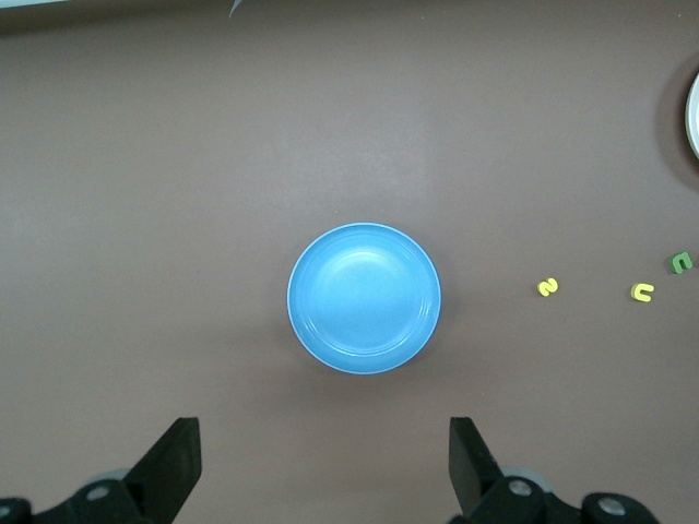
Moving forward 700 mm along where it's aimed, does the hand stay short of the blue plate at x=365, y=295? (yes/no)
No
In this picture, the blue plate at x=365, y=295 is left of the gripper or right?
Right
